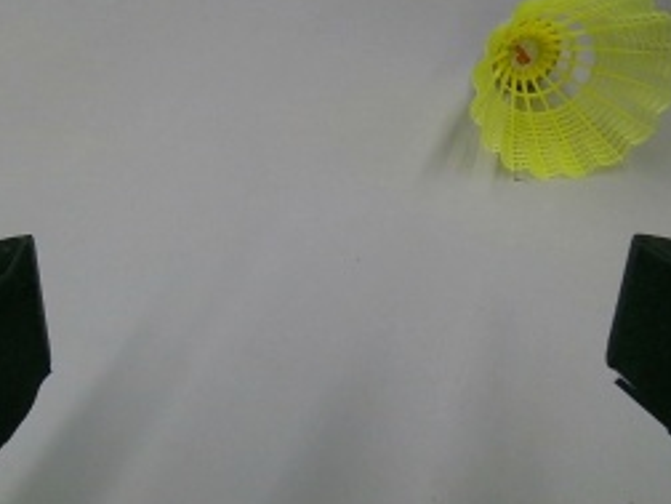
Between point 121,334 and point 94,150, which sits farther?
point 94,150

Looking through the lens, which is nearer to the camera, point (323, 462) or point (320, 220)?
point (323, 462)

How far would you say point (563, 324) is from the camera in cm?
16.8

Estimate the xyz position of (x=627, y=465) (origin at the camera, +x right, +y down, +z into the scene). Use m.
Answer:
(0.067, 0.049, 0.139)

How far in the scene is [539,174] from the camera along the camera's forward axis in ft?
0.701

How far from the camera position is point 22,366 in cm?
8.0

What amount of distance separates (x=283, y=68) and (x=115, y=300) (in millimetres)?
153

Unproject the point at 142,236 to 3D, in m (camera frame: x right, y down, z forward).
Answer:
(-0.069, -0.006, 0.201)

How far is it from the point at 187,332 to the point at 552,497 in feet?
0.344

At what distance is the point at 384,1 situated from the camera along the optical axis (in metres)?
0.330

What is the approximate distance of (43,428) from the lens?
149 millimetres

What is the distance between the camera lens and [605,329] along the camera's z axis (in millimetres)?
166

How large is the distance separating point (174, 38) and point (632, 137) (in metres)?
0.233

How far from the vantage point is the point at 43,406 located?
153 millimetres

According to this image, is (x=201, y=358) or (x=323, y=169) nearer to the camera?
(x=201, y=358)

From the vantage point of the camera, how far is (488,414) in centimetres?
14.9

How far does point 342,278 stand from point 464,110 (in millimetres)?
106
